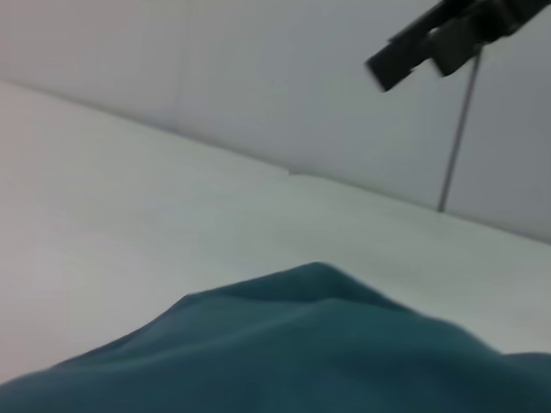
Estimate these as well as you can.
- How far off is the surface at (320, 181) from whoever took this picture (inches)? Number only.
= 32.0
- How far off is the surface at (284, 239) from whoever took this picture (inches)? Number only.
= 23.6
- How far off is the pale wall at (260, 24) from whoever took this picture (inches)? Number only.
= 33.2
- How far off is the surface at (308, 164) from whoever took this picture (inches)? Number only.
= 33.2
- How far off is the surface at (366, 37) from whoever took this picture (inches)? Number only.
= 30.7
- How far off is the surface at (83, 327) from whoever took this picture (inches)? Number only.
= 15.7
